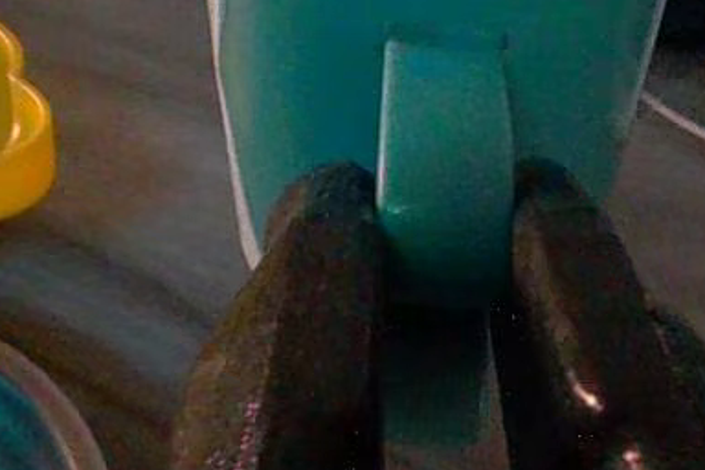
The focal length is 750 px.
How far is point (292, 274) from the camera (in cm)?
6.9
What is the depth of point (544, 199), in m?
0.081
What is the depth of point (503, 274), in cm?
8.1
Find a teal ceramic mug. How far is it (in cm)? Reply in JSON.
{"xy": [436, 0], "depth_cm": 9.3}
